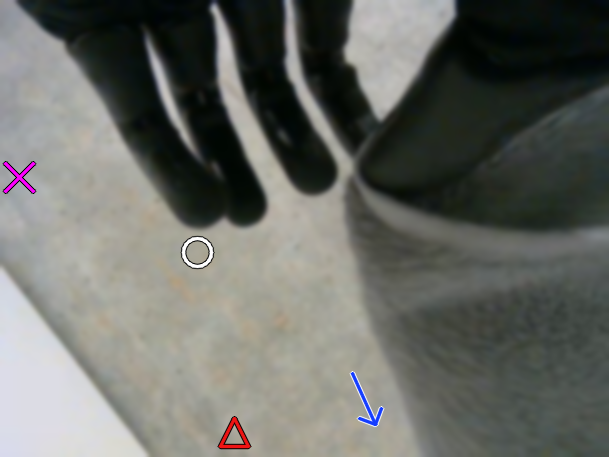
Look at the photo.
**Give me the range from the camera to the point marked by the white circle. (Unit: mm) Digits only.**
704

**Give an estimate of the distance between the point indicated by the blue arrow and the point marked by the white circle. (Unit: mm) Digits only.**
444

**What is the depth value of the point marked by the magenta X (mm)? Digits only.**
708

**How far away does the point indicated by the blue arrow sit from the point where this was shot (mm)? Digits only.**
650

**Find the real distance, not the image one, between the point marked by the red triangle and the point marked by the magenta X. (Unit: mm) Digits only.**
624

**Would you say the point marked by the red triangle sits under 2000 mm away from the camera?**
yes

